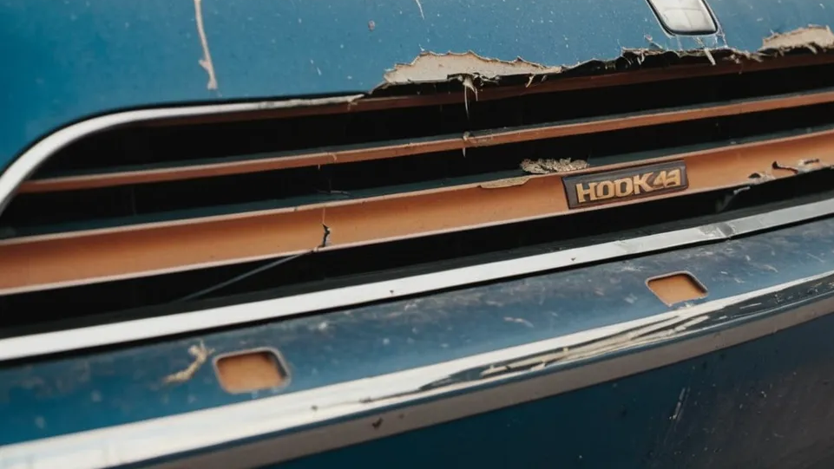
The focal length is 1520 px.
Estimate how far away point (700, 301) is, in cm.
129.7
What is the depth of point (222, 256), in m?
1.186
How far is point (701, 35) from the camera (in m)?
1.412
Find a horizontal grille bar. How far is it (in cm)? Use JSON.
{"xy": [486, 139], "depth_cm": 129.7}
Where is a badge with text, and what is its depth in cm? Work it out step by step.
Pixel: (625, 184)
Edges: (567, 192), (686, 174)
Size in the image = √((686 − 567)² + (192 − 174)²) = 120 px
True size ≈ 10.8 cm
Depth = focal length × true size / size in the image = 1520 × 10.8 / 120 = 136.8 cm
